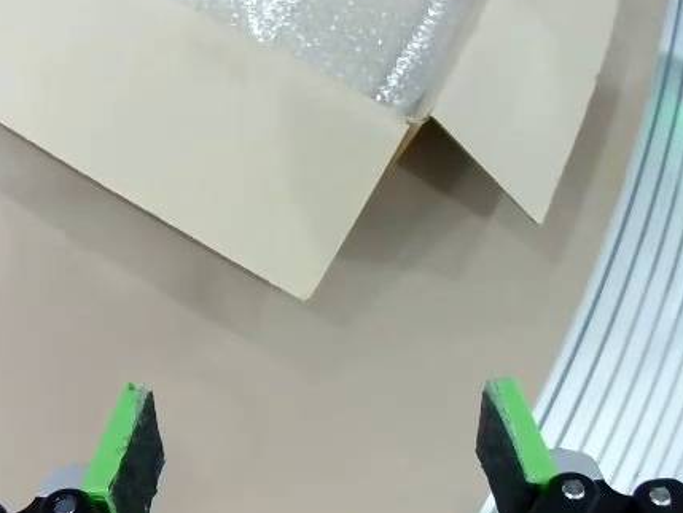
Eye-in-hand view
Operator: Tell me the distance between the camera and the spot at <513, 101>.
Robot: 364 mm.
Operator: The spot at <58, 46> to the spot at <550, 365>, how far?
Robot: 430 mm.
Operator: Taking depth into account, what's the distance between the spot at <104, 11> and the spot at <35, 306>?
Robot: 214 mm.
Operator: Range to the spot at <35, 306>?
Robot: 377 mm.
